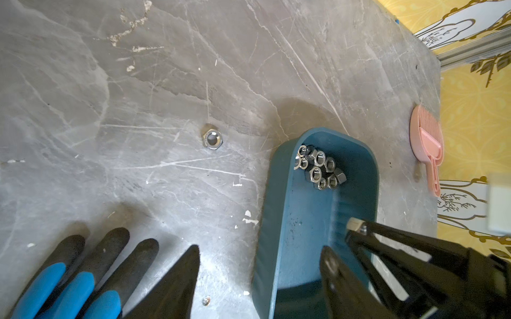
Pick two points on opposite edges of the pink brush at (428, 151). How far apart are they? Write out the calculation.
Physical size: about 21.0 cm
Edge pixels: (420, 105), (436, 196)
Size in pixels = sqrt((436 - 420)^2 + (196 - 105)^2) = 92 px
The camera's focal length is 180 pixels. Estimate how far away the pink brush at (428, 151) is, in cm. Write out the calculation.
Depth = focal length * physical size / size in pixels = 180 * 21.0 / 92 = 41.1 cm
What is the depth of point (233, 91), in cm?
23.0
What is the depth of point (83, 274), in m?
0.13
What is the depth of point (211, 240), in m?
0.21
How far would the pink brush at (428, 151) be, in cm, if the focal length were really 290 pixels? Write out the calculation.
Depth = focal length * physical size / size in pixels = 290 * 21.0 / 92 = 66.2 cm
